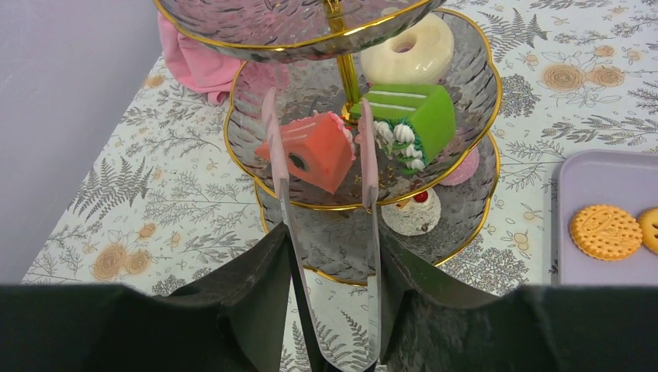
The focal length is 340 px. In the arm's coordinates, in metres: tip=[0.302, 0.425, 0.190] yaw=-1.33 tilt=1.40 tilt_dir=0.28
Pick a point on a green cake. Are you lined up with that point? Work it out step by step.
Green cake: at (412, 108)
Going straight down, the gripper lands at: (381, 306)
Error right in the image ~ 0.044 m
Error up in the image ~ 0.080 m
Image right, in the arm's axes = (cos(yaw), sin(yaw)) = (cos(-1.33), sin(-1.33)) = (0.238, -0.971)
Image up, in the arm's axes = (-sin(yaw), cos(yaw)) = (0.971, 0.238)
Move = error right * image right + error up * image up = 0.044 * (0.238, -0.971) + 0.080 * (0.971, 0.238) = (0.088, -0.024) m
Target = tip + move = (0.302, 0.425) + (0.088, -0.024) = (0.390, 0.401) m
Distance to move = sqrt(0.088**2 + (-0.024)**2) = 0.091 m
Lined up (within 0.02 m)? 0.091 >= 0.02, so no
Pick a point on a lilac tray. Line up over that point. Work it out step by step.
Lilac tray: at (606, 177)
Going straight down, the gripper lands at: (381, 306)
Error right in the image ~ 0.214 m
Error up in the image ~ 0.100 m
Image right, in the arm's axes = (cos(yaw), sin(yaw)) = (cos(-1.33), sin(-1.33)) = (0.238, -0.971)
Image up, in the arm's axes = (-sin(yaw), cos(yaw)) = (0.971, 0.238)
Move = error right * image right + error up * image up = 0.214 * (0.238, -0.971) + 0.100 * (0.971, 0.238) = (0.148, -0.184) m
Target = tip + move = (0.302, 0.425) + (0.148, -0.184) = (0.450, 0.241) m
Distance to move = sqrt(0.148**2 + (-0.184)**2) = 0.236 m
Lined up already (within 0.02 m)? 0.236 >= 0.02, so no
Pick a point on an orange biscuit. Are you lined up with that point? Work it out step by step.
Orange biscuit: at (606, 232)
Going straight down, the gripper lands at: (381, 306)
Error right in the image ~ 0.190 m
Error up in the image ~ 0.045 m
Image right, in the arm's axes = (cos(yaw), sin(yaw)) = (cos(-1.33), sin(-1.33)) = (0.238, -0.971)
Image up, in the arm's axes = (-sin(yaw), cos(yaw)) = (0.971, 0.238)
Move = error right * image right + error up * image up = 0.190 * (0.238, -0.971) + 0.045 * (0.971, 0.238) = (0.089, -0.174) m
Target = tip + move = (0.302, 0.425) + (0.089, -0.174) = (0.391, 0.251) m
Distance to move = sqrt(0.089**2 + (-0.174)**2) = 0.195 m
Lined up (within 0.02 m)? 0.195 >= 0.02, so no
